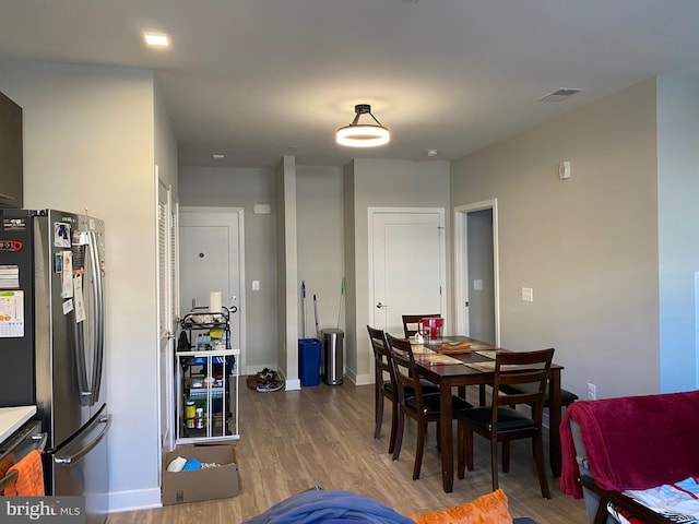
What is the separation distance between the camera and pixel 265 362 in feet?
21.1

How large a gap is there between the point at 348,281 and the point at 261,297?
1187 mm

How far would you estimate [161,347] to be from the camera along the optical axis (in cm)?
326

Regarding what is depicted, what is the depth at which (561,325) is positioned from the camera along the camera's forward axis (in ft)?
13.4

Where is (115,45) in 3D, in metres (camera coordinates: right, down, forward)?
(-1.24, -1.15, 2.61)

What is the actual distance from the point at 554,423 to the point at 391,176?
3.47 meters

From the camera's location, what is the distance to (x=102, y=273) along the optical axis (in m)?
2.75

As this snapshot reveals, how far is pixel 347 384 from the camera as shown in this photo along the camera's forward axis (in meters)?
5.89

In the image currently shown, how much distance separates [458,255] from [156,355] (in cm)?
392

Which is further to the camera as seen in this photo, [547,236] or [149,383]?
[547,236]

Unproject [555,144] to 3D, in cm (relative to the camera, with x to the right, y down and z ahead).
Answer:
(173, -99, 415)

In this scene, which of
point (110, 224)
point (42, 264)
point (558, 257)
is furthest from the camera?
point (558, 257)

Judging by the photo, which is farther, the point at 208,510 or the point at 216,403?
the point at 216,403

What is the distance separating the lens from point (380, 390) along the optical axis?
13.3 feet

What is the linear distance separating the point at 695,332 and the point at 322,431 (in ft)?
9.58

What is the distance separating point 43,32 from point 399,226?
13.7ft

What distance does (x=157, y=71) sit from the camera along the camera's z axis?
300cm

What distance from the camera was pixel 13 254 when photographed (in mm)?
2182

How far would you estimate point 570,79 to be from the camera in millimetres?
3238

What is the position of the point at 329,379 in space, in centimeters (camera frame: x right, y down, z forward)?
(-24, 140, 589)

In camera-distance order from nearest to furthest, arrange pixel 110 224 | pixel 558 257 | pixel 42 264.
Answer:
1. pixel 42 264
2. pixel 110 224
3. pixel 558 257

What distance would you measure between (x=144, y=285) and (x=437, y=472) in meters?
2.34

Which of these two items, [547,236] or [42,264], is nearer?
[42,264]
